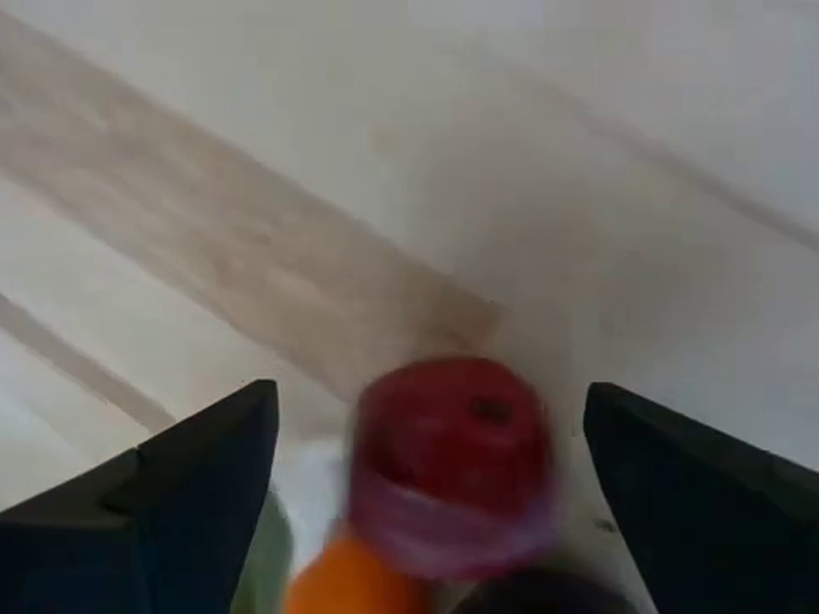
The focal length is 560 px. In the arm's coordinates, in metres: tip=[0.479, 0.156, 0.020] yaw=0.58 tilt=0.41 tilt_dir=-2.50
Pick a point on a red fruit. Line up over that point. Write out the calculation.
Red fruit: at (453, 452)
Spot straight below the gripper: (443, 390)
Gap right in the image: about 0.005 m
Gap up in the image: about -0.009 m
Image right, in the arm's axes = (cos(yaw), sin(yaw)) = (cos(0.58), sin(0.58)) = (0.836, 0.548)
Image up, in the arm's axes = (-sin(yaw), cos(yaw)) = (-0.548, 0.836)
Move = gap right * image right + gap up * image up = 0.005 * (0.836, 0.548) + (-0.009) * (-0.548, 0.836) = (0.009, -0.005) m
Goal = tip + move = (0.479, 0.156) + (0.009, -0.005) = (0.488, 0.151) m
Length of the move = sqrt(0.009^2 + (-0.005)^2) = 0.010 m
Lined up before moving (within 0.02 m)? 0.010 < 0.02, so yes
